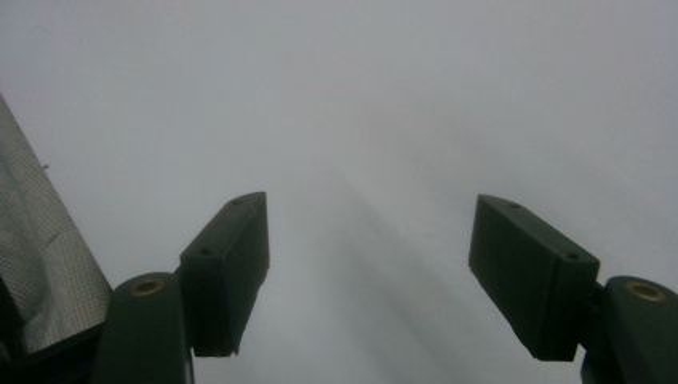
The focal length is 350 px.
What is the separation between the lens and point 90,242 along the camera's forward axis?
17.5 centimetres

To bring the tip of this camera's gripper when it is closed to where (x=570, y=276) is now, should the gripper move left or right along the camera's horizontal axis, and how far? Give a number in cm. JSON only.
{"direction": "right", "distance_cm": 3.7}

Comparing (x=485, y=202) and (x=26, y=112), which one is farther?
(x=26, y=112)

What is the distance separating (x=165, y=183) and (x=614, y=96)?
0.25 m

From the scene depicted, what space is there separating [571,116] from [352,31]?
0.454ft

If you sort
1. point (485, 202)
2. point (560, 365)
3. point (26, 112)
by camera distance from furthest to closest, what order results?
1. point (26, 112)
2. point (560, 365)
3. point (485, 202)

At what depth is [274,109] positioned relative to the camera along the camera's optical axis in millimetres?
201

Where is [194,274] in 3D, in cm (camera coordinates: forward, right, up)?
(6.9, -2.9, -1.6)

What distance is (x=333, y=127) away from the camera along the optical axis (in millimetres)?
195

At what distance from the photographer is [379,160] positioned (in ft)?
0.61

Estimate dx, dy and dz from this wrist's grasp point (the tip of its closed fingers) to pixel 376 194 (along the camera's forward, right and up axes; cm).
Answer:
(6.6, 1.1, 0.5)

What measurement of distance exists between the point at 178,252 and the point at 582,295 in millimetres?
164

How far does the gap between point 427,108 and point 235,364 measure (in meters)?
0.16

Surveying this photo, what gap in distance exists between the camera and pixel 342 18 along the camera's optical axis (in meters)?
0.23

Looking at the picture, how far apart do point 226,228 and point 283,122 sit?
0.13 meters

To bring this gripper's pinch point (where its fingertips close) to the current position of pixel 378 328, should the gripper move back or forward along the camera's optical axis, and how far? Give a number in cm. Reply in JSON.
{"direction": "forward", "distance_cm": 4.2}

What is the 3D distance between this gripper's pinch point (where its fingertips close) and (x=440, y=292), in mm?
72

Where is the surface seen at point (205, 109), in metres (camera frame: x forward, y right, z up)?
(0.203, -0.078, 0.048)

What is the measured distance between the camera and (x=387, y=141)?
7.47 inches

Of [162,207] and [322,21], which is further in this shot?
[322,21]

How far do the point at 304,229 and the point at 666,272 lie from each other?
168 millimetres

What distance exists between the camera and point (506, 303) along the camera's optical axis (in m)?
0.08

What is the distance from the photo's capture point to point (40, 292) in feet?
0.77

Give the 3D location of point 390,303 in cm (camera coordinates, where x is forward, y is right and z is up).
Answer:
(15.8, 2.4, -5.1)

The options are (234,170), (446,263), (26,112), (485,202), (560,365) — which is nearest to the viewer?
(485,202)

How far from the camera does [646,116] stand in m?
0.19

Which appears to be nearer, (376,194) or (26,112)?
(376,194)
